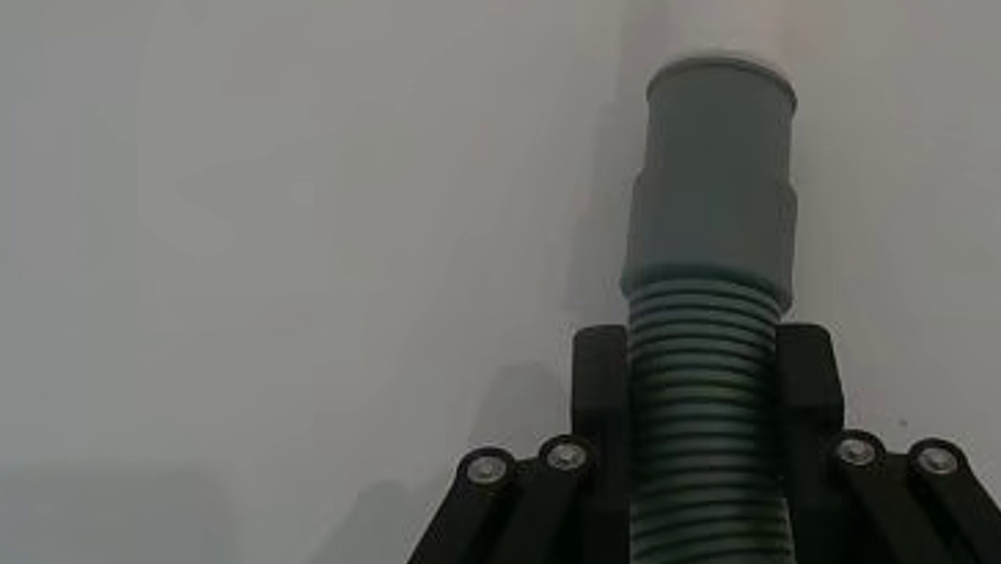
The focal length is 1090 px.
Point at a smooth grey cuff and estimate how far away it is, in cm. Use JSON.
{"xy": [716, 166], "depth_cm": 16.7}
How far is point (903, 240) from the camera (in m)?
0.18
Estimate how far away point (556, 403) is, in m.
0.18
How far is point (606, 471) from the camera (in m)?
0.14
